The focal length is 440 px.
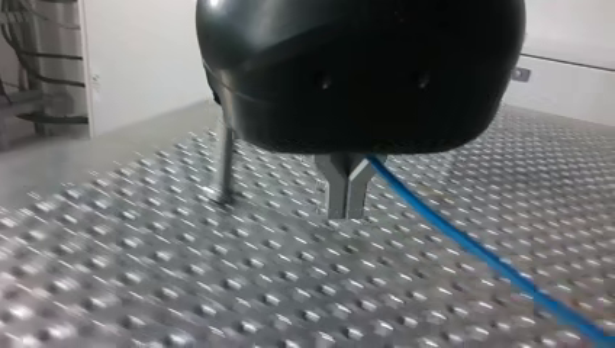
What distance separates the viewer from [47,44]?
1771 millimetres

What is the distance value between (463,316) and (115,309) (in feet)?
0.504

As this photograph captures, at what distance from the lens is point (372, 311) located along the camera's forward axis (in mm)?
202

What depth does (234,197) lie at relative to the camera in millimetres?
278

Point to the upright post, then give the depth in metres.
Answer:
(226,164), 0.263 metres

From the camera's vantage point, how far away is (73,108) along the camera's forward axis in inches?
74.23

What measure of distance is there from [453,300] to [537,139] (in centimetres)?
34.5

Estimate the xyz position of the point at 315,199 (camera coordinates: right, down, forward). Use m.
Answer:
(0.002, 0.008, 0.292)

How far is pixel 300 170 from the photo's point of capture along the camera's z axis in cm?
33.1

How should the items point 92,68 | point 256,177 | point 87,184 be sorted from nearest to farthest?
1. point 87,184
2. point 256,177
3. point 92,68

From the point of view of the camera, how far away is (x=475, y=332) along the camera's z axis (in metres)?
0.199

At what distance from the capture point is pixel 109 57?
1.460m

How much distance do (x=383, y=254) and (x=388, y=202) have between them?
0.065 m

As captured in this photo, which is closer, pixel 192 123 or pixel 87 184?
pixel 87 184

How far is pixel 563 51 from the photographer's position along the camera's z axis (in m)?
0.976

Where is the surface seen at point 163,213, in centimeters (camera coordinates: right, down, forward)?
(-8.5, 1.5, 25.1)

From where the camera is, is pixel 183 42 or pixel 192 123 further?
pixel 183 42

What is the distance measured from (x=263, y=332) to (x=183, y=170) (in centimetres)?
15.8
